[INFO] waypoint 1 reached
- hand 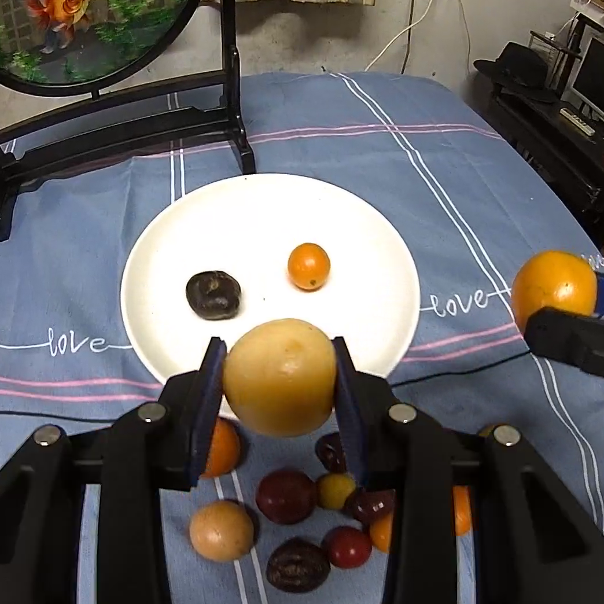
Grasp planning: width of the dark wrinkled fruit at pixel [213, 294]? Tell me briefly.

1.8 in, roughly.

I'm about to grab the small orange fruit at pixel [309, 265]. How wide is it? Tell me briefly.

About 1.5 in.

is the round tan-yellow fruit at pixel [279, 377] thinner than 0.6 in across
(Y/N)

N.

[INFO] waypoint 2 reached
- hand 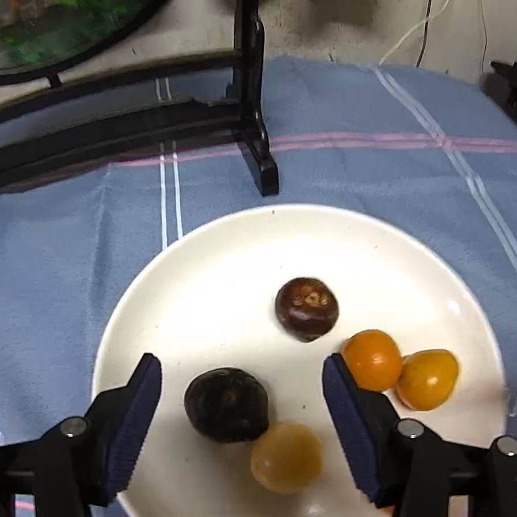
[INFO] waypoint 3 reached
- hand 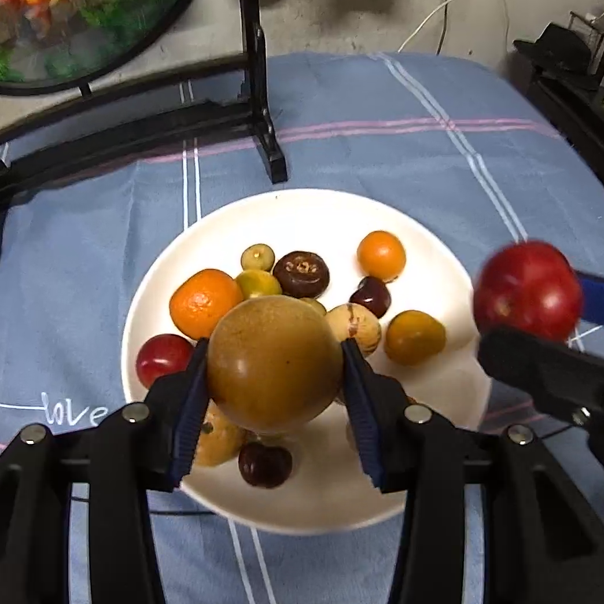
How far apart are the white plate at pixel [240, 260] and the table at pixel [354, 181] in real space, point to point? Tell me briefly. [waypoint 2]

Roughly 5.8 in in a straight line.

